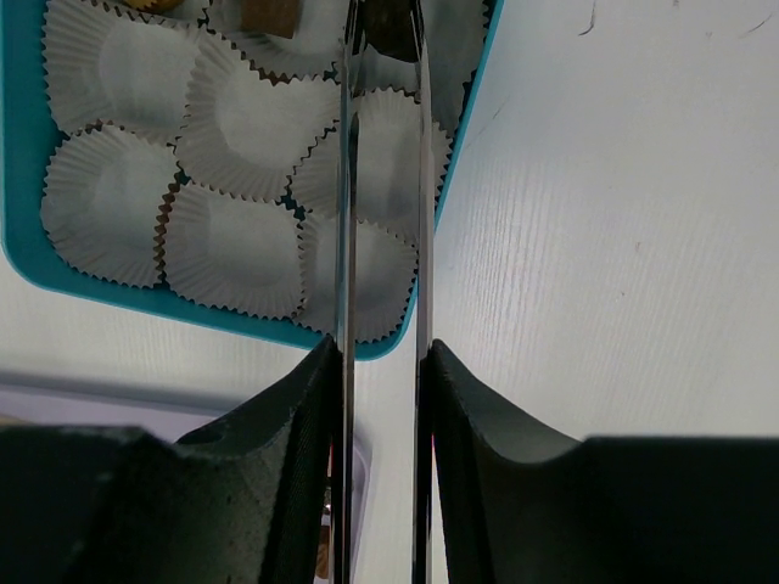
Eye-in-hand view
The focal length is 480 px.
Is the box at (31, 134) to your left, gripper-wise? yes
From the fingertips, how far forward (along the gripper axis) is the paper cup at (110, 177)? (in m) 0.121 m from the fingertips.
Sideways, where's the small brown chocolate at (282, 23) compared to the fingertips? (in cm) From here, 4.7 cm to the left.
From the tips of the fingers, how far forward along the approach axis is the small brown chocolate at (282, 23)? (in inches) Estimated 5.8 in.
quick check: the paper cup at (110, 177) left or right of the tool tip Should be left.
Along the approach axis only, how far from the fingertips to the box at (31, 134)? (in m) Estimated 0.102 m.
